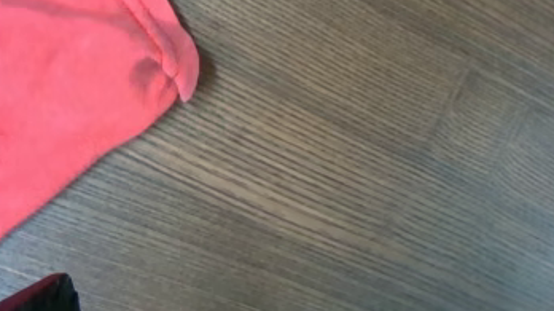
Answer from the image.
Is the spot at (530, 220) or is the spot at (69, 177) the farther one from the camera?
the spot at (530, 220)
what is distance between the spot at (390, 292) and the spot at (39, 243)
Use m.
0.146 m
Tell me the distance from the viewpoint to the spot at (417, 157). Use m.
0.225 m
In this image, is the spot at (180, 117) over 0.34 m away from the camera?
no
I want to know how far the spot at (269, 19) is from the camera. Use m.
0.207 m
